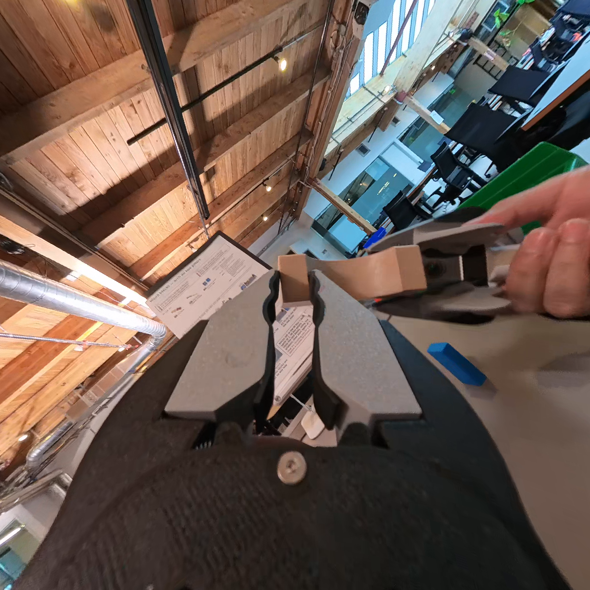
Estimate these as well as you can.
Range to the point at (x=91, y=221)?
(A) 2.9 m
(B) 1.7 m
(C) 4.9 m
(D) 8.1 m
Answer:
A
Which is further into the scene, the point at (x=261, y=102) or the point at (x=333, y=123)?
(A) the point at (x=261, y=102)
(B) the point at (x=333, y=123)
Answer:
B
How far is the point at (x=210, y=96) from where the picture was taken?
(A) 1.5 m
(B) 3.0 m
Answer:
B
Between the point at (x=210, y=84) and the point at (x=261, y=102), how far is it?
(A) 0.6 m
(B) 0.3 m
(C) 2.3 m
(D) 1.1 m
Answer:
D
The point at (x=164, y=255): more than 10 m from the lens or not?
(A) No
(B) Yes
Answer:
A
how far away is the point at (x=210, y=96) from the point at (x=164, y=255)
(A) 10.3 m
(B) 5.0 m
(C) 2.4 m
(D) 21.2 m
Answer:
C
